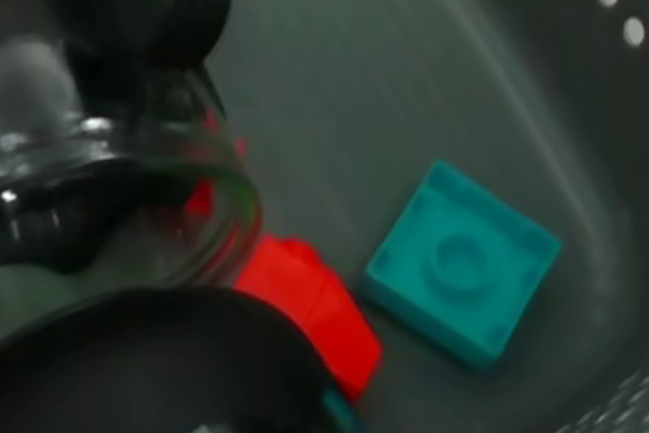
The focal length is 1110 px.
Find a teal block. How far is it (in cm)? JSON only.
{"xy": [462, 263], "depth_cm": 23.3}
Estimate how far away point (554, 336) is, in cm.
23.8
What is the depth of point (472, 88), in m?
0.256
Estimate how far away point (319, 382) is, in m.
0.163
